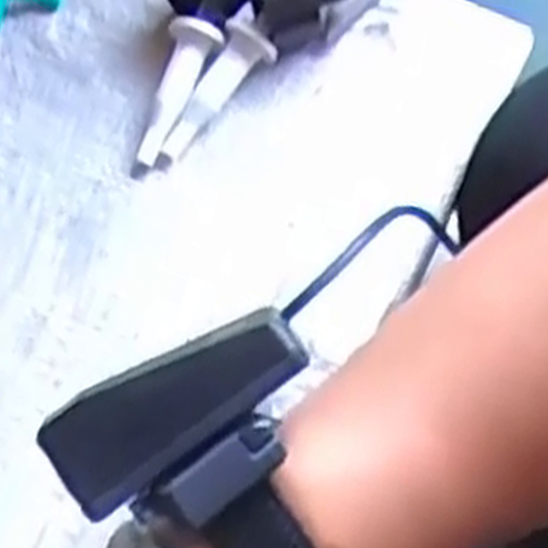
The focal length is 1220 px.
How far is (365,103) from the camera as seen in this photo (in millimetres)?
458

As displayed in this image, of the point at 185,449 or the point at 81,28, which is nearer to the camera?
the point at 185,449

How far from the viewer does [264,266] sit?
433 millimetres

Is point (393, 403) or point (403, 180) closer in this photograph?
point (393, 403)

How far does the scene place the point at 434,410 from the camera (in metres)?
0.318

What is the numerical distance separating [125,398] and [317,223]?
5.55 inches

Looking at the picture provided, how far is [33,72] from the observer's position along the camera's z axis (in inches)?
18.32

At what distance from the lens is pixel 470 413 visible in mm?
313

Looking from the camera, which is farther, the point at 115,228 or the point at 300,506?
the point at 115,228

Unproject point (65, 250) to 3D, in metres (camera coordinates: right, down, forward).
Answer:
(-0.075, -0.008, 0.438)

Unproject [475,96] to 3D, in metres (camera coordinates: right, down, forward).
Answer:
(0.074, -0.065, 0.451)

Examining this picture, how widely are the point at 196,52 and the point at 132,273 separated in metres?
0.087

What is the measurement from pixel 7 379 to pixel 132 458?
0.118 meters

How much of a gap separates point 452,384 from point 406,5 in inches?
7.74

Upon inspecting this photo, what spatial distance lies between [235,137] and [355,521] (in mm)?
179

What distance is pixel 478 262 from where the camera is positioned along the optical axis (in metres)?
0.334

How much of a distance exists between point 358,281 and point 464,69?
0.098 m

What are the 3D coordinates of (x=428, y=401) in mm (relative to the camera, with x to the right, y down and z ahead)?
(40, 33, 320)

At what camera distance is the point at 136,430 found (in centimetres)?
31.7

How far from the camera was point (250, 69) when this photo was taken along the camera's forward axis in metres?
0.452

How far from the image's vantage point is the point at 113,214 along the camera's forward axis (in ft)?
1.444
